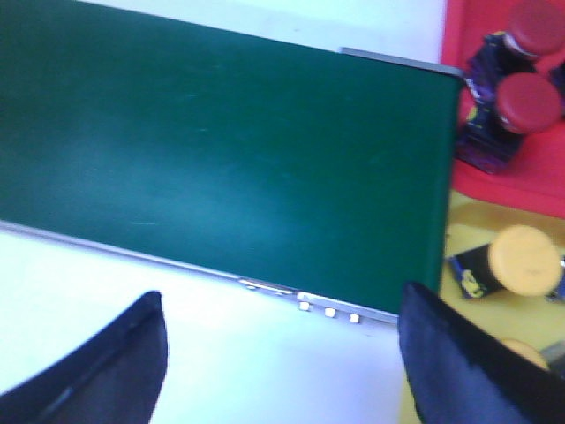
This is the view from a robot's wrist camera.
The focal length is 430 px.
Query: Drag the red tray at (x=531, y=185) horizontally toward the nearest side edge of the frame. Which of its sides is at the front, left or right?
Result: right
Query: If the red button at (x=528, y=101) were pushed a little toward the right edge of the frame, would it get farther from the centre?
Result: yes
